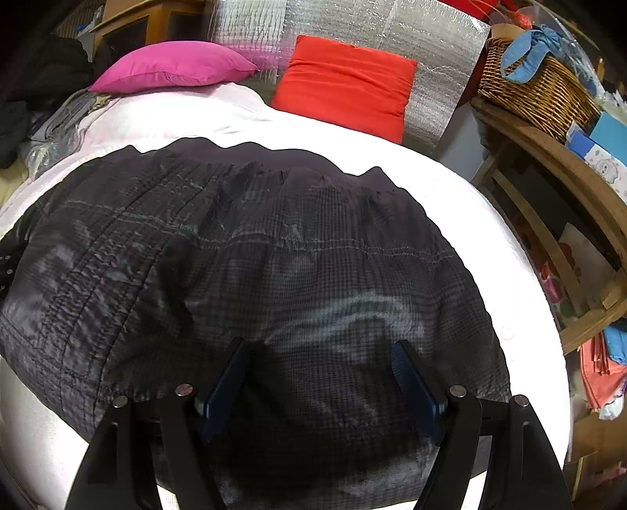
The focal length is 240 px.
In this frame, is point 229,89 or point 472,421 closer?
point 472,421

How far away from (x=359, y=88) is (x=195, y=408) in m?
0.77

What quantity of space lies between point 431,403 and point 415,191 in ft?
1.25

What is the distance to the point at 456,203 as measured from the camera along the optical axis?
0.40 m

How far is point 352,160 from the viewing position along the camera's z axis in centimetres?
38.5

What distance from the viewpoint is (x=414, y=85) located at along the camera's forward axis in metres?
0.59

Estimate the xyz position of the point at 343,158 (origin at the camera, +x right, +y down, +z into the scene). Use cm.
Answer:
(4.3, -20.5, 38.2)

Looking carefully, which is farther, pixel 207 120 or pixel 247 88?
pixel 247 88

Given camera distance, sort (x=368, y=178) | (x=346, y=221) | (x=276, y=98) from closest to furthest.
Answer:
(x=346, y=221) < (x=368, y=178) < (x=276, y=98)

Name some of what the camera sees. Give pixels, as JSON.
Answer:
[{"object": "wooden shelf", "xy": [549, 156]}, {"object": "wicker basket", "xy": [537, 86]}]

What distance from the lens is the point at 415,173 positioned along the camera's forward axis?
43.0 centimetres

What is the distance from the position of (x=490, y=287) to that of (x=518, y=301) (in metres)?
0.07

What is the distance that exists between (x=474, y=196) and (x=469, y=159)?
48.2cm

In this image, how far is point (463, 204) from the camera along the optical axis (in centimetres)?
40.8

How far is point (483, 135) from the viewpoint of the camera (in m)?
0.66

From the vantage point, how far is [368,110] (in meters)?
0.56

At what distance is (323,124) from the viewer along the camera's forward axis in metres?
0.49

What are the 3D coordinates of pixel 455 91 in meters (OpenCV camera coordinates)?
(0.477, -0.646, 0.551)
